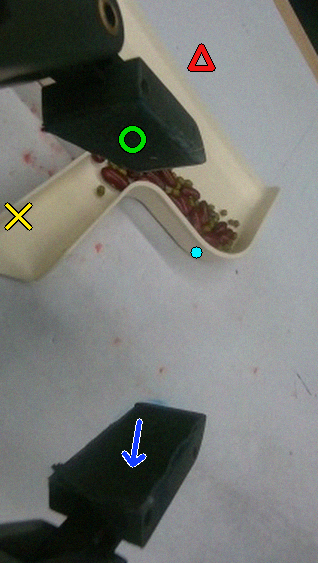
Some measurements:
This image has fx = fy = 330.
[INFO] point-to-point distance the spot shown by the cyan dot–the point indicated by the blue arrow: 0.123 metres
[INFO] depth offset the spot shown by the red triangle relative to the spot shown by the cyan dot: 0.047 metres
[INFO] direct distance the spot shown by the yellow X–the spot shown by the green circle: 0.077 metres
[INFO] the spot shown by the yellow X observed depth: 0.139 metres
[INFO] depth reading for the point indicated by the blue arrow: 0.082 metres
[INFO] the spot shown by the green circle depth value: 0.084 metres
